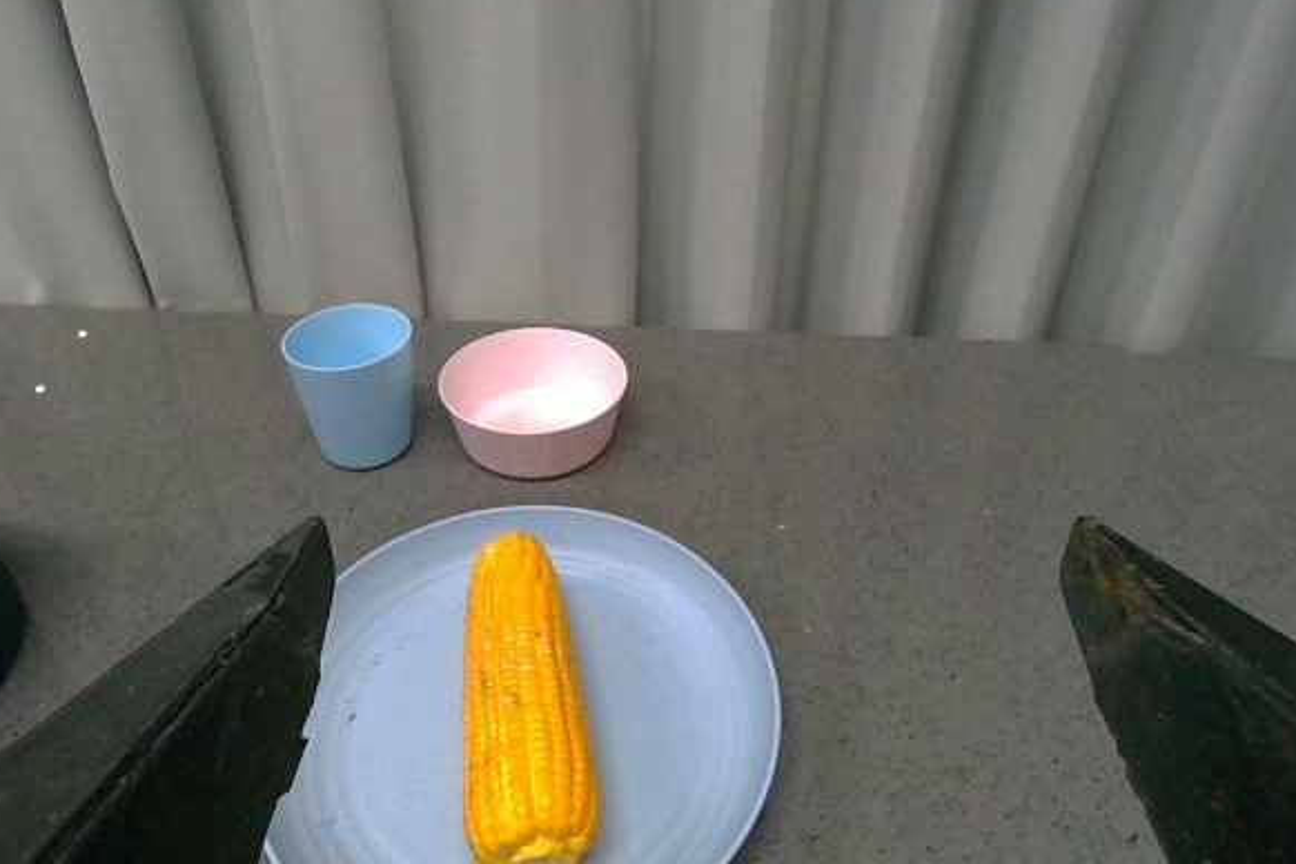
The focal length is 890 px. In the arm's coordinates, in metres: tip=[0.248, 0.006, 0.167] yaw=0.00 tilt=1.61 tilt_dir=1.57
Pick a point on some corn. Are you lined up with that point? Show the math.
Corn: pixel (524, 693)
Going straight down, the gripper lands: below the picture
Gap right in the picture ≈ -0.046 m
Gap up in the picture ≈ 0.169 m
Picture right, in the arm's axes = (cos(yaw), sin(yaw)) = (cos(0.00), sin(0.00)) = (1.000, 0.000)
Picture up, in the arm's axes = (-sin(yaw), cos(yaw)) = (0.000, 1.000)
Move = gap right × picture right + gap up × picture up = -0.046 × (1.000, 0.000) + 0.169 × (0.000, 1.000) = (-0.046, 0.169) m
New position = tip + move = (0.248, 0.006) + (-0.046, 0.169) = (0.202, 0.175) m
Length of the move = √((-0.046)² + 0.169²) = 0.175 m
Lined up (within 0.02 m)? 0.175 ≥ 0.02, so no
